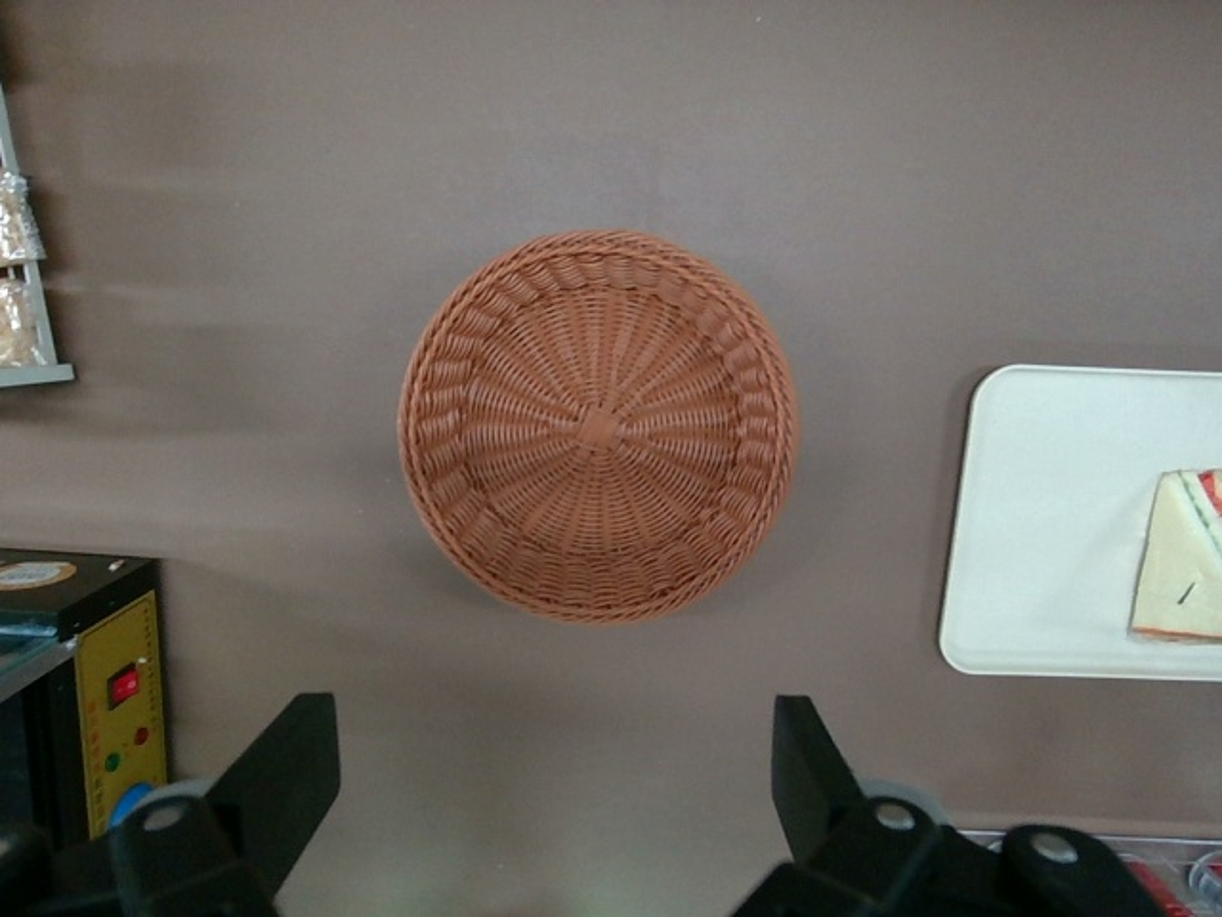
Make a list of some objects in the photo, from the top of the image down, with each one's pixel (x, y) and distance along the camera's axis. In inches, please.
- clear plastic packet: [20, 346], 21.7 in
- gray rack: [54, 371], 22.3 in
- round wicker basket: [596, 426], 23.1 in
- white rectangular tray: [1062, 469], 23.9 in
- black and yellow machine: [83, 719], 20.9 in

